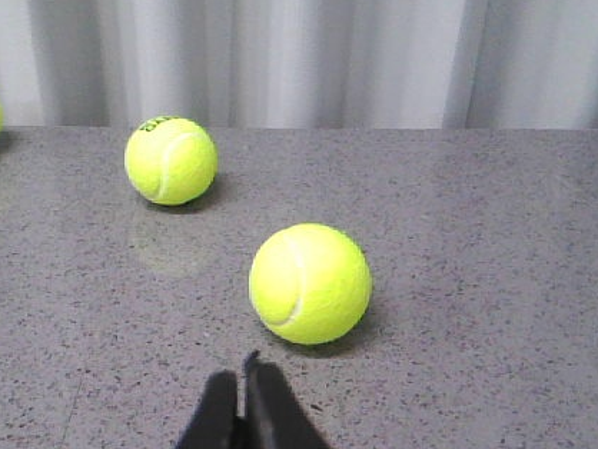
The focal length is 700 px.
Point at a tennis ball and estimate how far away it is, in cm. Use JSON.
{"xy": [309, 282], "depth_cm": 36.3}
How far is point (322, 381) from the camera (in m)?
0.37
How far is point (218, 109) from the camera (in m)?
0.70
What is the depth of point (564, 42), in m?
0.66
